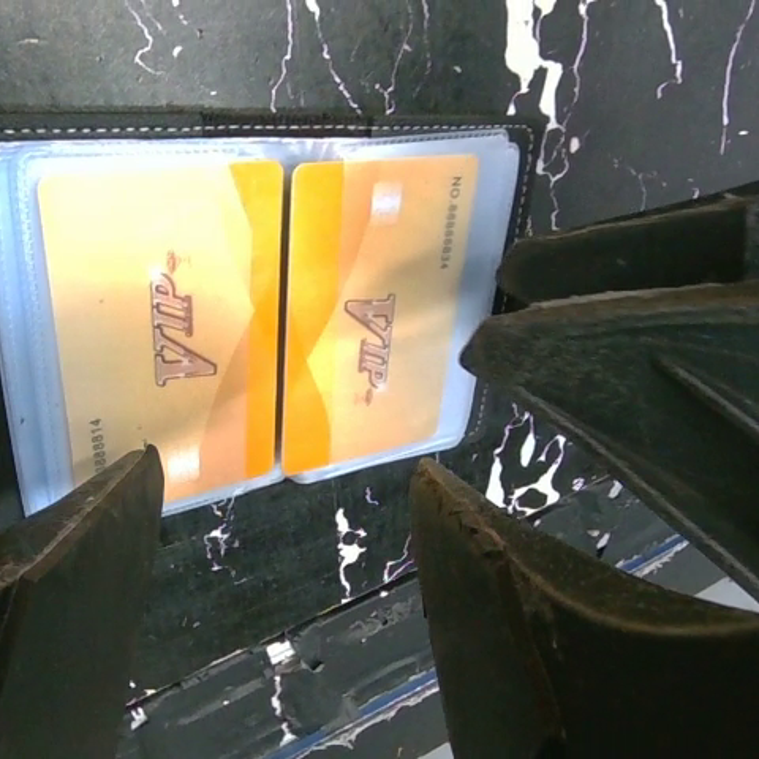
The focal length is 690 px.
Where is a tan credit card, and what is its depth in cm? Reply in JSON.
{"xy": [162, 236], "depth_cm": 14.8}
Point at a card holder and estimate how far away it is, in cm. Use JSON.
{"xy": [68, 154], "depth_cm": 13.5}
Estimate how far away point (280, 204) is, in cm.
15.8
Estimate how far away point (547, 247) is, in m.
0.17
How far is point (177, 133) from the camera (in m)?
0.15
